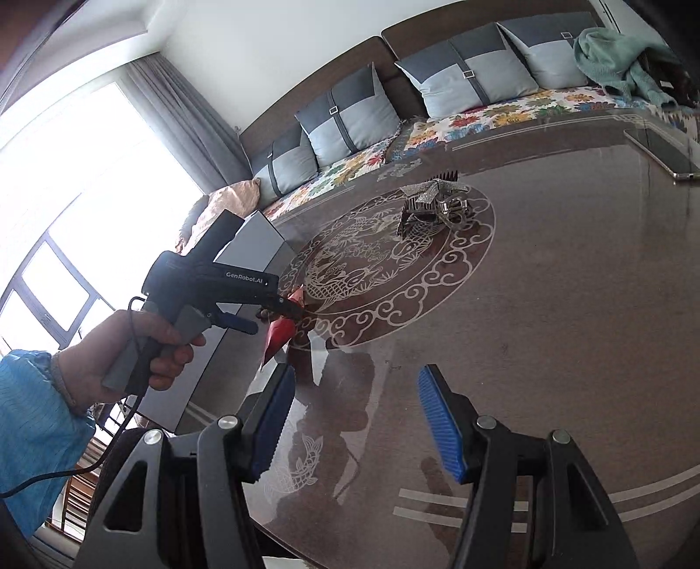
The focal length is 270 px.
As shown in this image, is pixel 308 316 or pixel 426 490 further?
pixel 308 316

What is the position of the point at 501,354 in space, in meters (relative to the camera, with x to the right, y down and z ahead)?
(0.103, 0.038, 0.167)

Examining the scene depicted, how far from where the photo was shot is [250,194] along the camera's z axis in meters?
1.55

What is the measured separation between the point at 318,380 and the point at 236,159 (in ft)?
6.89

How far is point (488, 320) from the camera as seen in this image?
19.2cm

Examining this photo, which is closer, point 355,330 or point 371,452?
point 371,452

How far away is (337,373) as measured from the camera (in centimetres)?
24.6

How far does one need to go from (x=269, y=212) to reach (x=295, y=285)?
3.982 ft

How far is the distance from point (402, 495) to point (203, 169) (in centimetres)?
220.0

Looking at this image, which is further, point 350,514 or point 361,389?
point 361,389

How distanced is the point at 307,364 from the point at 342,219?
0.32 meters

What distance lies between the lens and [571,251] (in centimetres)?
17.7

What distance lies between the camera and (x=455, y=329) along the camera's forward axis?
205 millimetres

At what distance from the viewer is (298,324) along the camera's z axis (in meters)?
0.34

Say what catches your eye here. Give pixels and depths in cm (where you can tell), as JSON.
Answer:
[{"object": "table", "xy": [569, 307], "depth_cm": 15.2}, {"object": "green cloth", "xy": [613, 61]}, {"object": "phone", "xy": [665, 153]}, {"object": "grey container", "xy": [258, 245], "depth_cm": 55.8}]

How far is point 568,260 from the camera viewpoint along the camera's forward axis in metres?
0.17

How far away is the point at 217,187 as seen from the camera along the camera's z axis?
1.74 meters

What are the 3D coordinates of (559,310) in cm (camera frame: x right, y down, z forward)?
(15.1, 0.7, 15.7)
